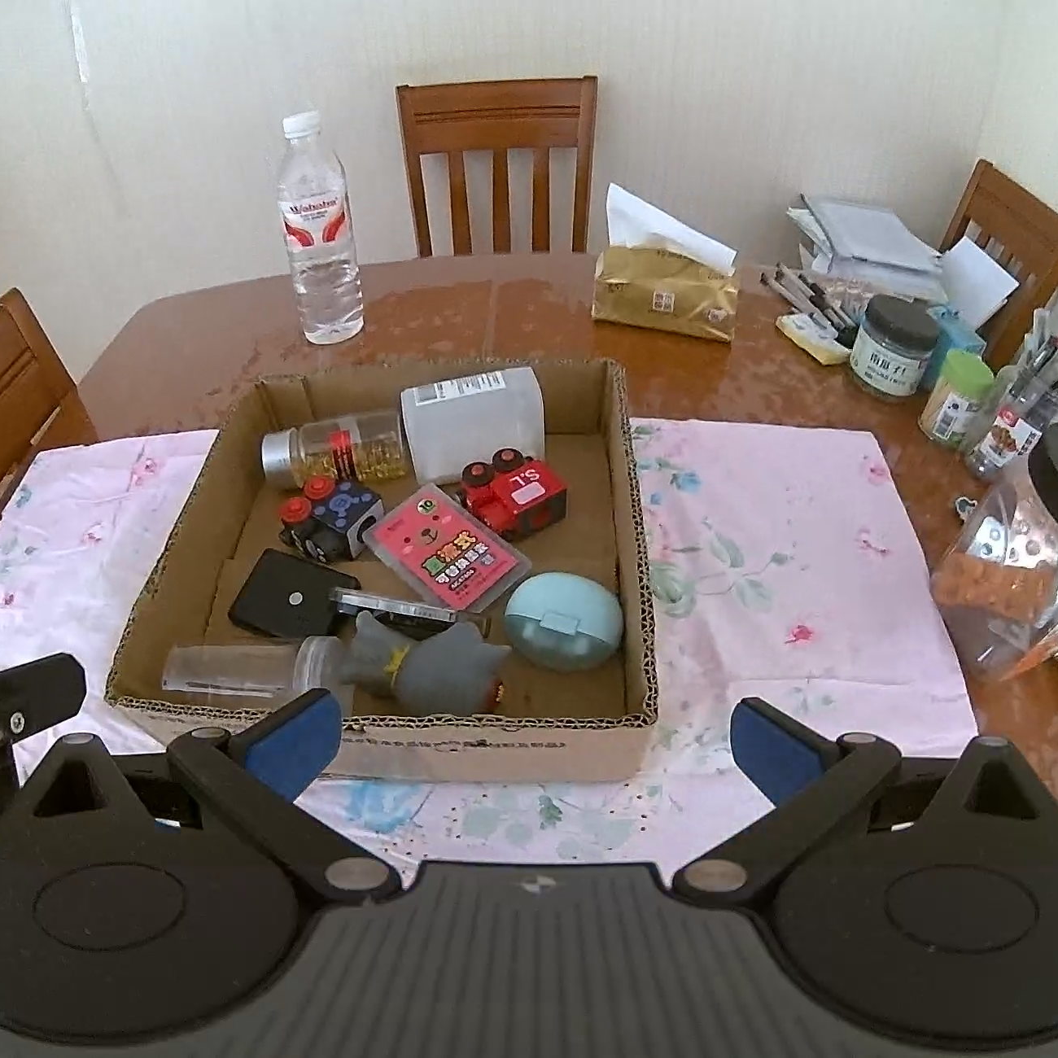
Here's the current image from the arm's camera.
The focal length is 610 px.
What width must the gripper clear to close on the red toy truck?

around 2.1 inches

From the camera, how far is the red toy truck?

around 13.5 inches

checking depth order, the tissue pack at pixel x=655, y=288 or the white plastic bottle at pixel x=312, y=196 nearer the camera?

the white plastic bottle

